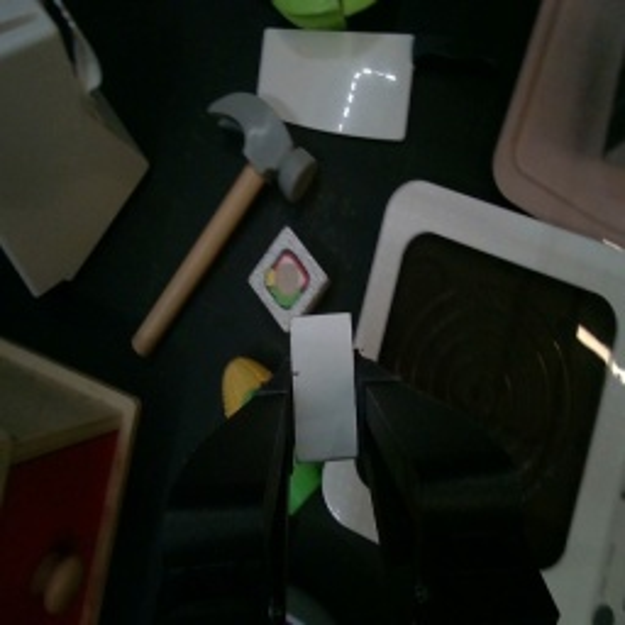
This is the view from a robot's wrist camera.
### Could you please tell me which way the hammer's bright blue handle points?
The handle is light brown, not blue; it points to the lower left.

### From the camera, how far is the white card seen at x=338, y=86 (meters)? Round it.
0.25m

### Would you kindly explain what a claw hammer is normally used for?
It is normally used for driving nails in and pulling them out.

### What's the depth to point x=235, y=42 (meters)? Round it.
0.27m

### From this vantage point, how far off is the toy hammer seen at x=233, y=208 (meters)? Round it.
0.25m

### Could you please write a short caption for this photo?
A robot gripper holds a pale rectangular block above a dark surface scattered with assorted objects.

